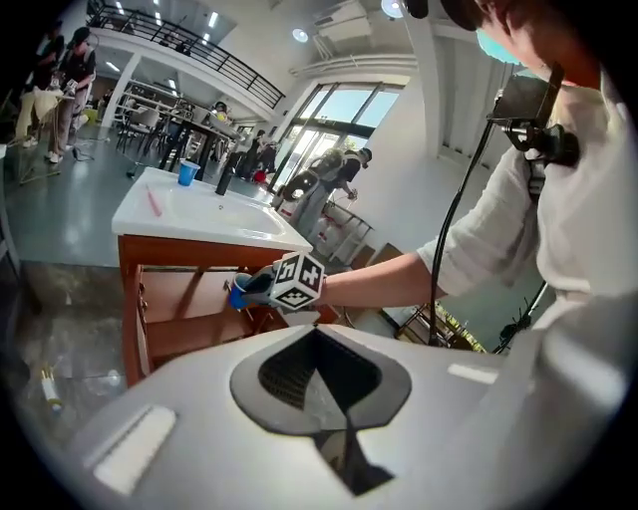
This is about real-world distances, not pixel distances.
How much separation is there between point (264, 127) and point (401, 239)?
18.539 ft

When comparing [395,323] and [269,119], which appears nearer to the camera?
[395,323]

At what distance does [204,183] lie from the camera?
50.6 centimetres

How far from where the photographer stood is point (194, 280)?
1.751 feet

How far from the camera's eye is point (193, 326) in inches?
23.72

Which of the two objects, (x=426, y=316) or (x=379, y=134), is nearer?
(x=426, y=316)

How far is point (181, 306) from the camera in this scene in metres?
0.415

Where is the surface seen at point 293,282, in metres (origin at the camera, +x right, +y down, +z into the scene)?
(-0.037, 0.046, 0.234)

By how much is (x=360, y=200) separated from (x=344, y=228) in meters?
0.687

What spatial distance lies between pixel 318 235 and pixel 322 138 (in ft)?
9.733

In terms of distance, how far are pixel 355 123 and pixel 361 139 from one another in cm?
58.0

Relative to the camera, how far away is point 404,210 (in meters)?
2.127

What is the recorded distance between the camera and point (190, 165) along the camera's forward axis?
0.385 m

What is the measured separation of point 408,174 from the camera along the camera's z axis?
2.071 m

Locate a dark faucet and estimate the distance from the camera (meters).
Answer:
(224, 180), 0.500 meters

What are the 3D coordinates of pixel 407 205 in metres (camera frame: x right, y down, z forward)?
(1.413, -0.753, 2.100)

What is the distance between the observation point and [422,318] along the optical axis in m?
1.893

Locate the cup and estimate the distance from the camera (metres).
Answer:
(237, 294), 0.334 metres

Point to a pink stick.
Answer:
(153, 200)

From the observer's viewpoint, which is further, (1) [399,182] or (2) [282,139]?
(2) [282,139]
